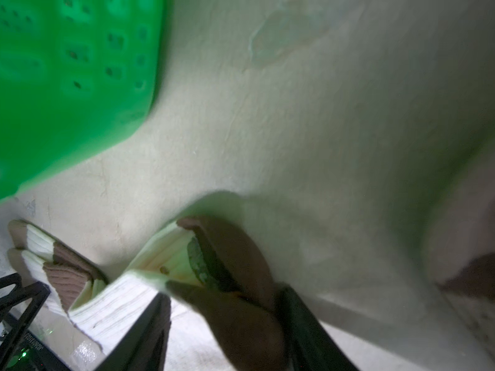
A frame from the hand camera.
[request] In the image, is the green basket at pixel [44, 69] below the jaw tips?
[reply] no
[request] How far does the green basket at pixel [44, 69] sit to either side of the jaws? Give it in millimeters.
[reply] left 45
